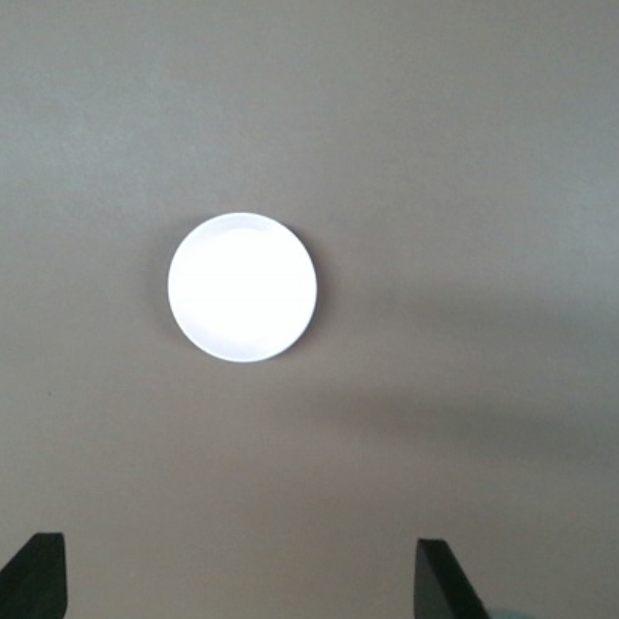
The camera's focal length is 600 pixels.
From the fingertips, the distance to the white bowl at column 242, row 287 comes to 0.372m.
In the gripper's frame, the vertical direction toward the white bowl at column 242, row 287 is up.
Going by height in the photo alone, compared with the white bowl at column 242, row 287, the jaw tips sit lower.
